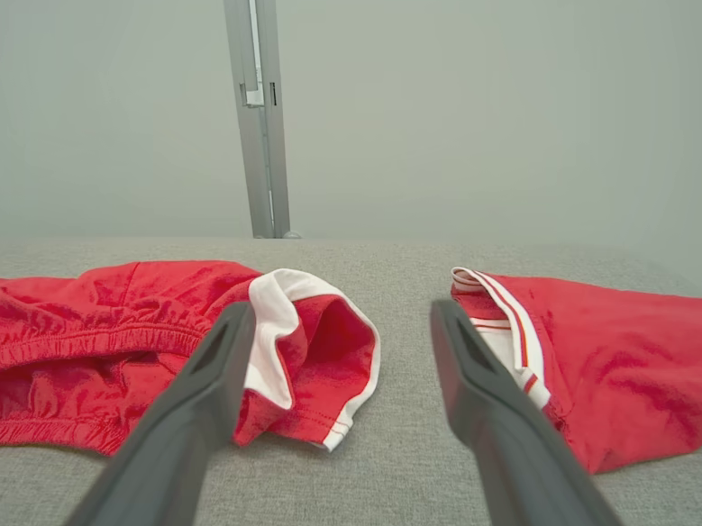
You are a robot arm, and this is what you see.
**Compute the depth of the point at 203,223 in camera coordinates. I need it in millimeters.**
Around 831 mm.

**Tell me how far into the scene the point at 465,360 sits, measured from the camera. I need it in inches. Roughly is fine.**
Somewhere near 3 in.

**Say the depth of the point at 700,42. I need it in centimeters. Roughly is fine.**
Roughly 68 cm.

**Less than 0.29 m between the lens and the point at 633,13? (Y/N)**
N.

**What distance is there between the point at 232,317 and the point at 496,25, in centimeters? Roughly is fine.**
Around 73 cm, point to point.

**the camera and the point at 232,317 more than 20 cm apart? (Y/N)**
N.

